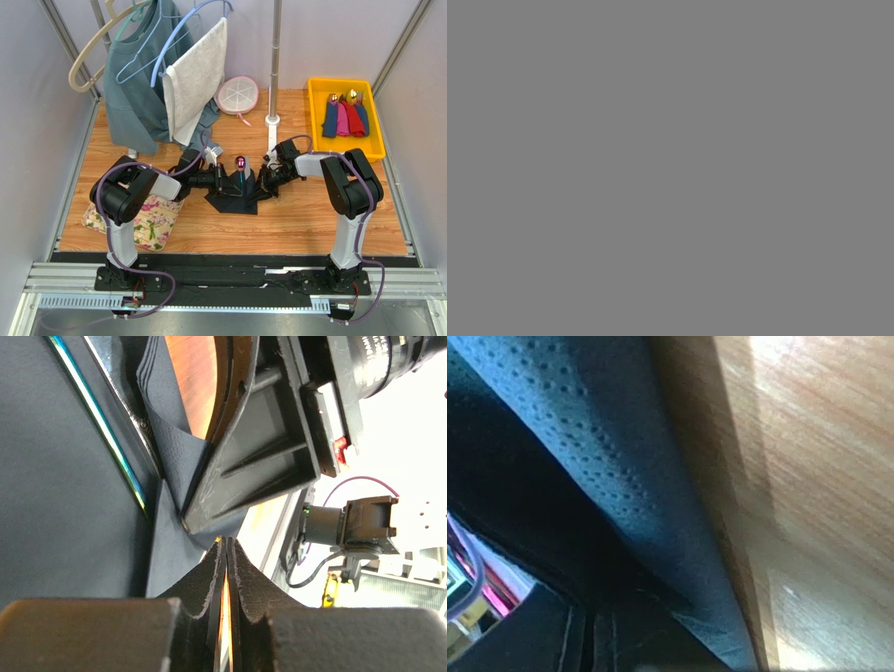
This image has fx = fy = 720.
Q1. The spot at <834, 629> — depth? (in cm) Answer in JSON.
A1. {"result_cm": 10.9}

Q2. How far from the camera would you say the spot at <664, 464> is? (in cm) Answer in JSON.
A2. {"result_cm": 10.0}

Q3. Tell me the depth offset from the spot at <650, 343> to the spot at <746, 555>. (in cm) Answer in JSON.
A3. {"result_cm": 3.0}

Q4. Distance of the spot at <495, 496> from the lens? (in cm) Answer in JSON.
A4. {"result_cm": 11.4}

